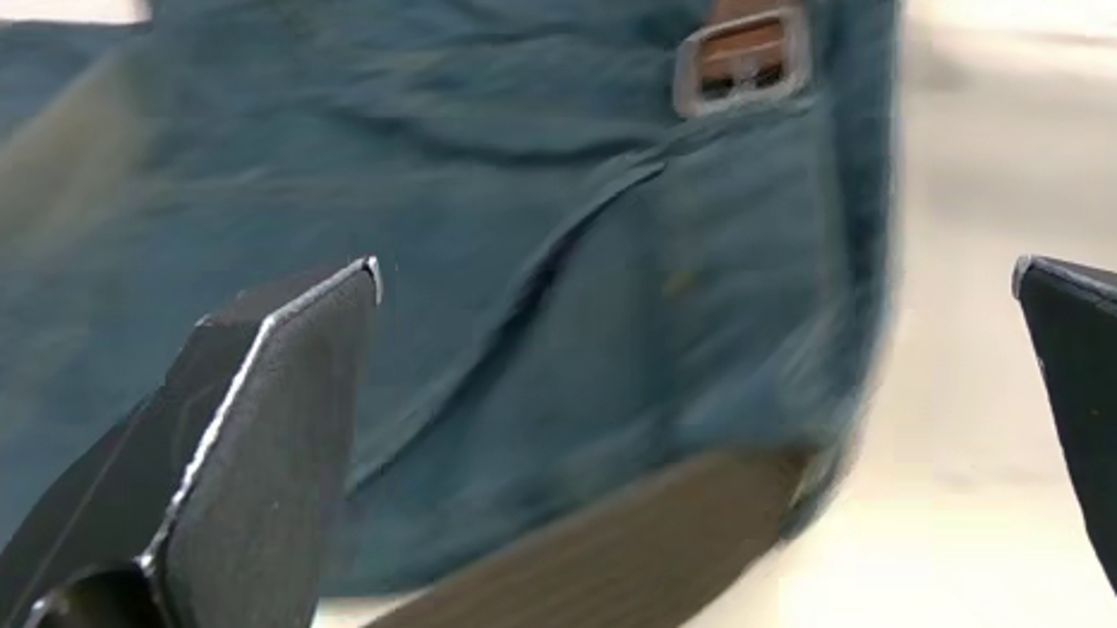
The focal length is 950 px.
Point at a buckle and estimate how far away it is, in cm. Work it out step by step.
Pixel: (717, 77)
Edges: (675, 76), (809, 47)
Span in pixels = √((809 − 675)² + (76 − 47)²) = 137 px
Actual span ≈ 4.8 cm
Depth = focal length × actual span / span in pixels = 950 × 4.8 / 137 = 33.3 cm
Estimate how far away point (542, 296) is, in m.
0.275
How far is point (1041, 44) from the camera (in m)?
0.360
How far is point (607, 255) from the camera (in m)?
0.278
